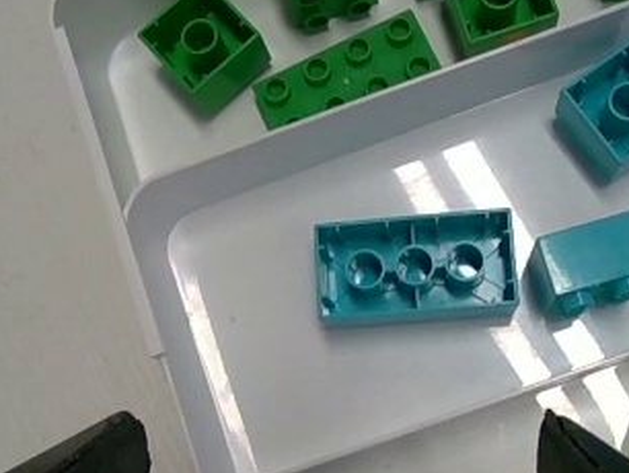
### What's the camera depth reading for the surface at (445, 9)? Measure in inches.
About 12.0 in

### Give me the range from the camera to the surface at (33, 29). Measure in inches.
About 13.2 in

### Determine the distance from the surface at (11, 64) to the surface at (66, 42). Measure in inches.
About 2.5 in

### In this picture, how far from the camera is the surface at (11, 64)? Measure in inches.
About 13.1 in

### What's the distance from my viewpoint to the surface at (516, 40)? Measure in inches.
About 11.2 in

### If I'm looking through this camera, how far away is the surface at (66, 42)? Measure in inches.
About 11.0 in

